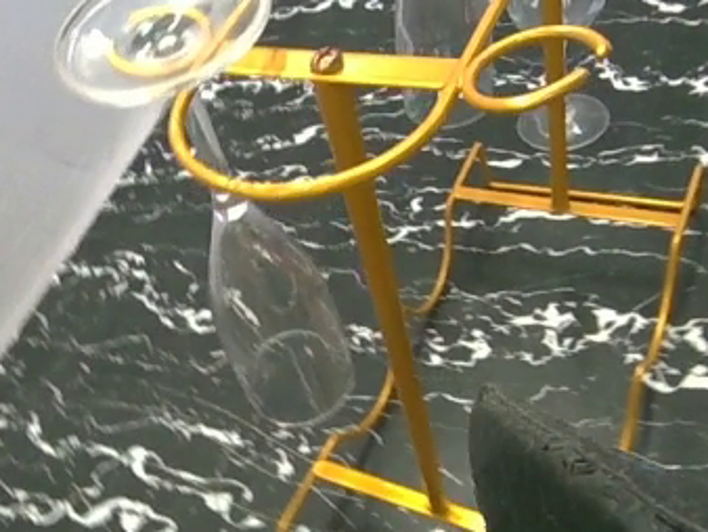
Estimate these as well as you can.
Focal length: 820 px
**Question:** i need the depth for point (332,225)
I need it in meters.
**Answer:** 0.676 metres.

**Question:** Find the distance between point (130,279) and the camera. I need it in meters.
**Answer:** 0.687 metres.

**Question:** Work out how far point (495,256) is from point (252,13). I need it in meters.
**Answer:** 0.399 metres.

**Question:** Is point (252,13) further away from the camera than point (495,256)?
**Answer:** Nope.

